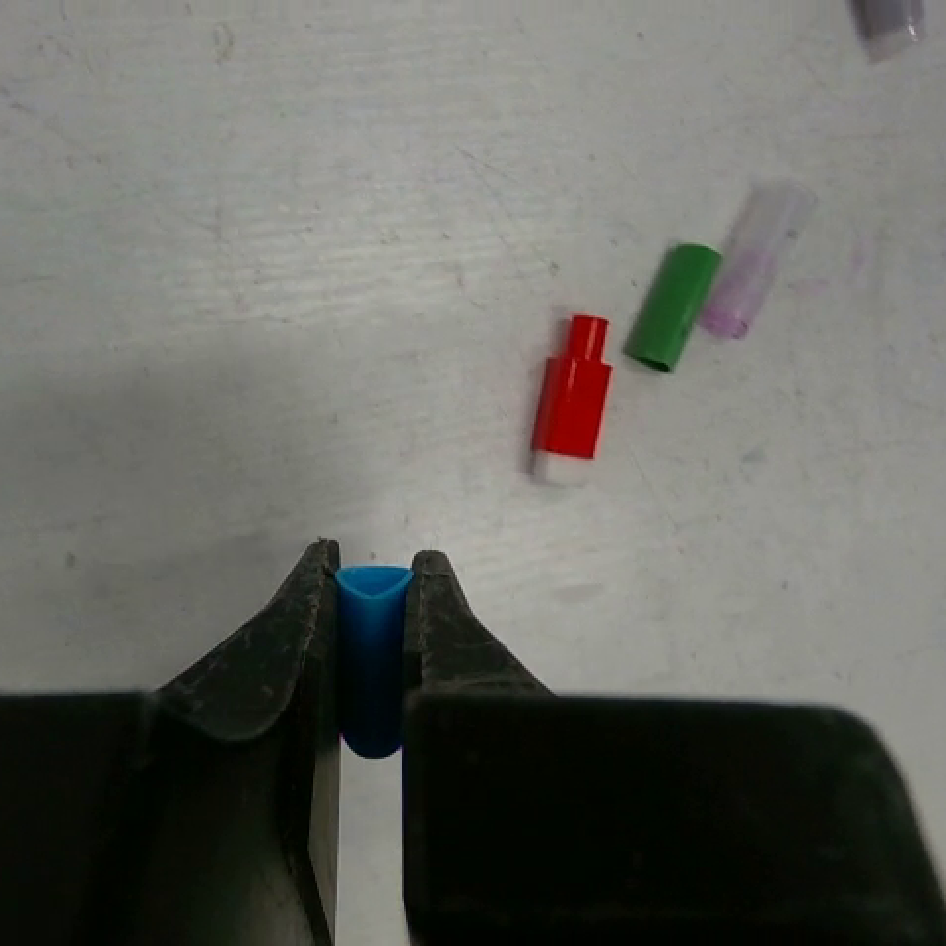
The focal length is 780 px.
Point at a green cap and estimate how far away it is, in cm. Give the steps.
Position in the image: (684, 280)
Opposite edges: (647, 363), (699, 246)
Span in the image = √((699 − 647)² + (363 − 246)²) = 128 px
Physical span ≈ 3.1 cm
Distance from the camera = focal length × physical span / span in the image = 780 × 3.1 / 128 = 18.9 cm
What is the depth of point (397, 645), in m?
0.112
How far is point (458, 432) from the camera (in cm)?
19.0
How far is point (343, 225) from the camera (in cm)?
17.7
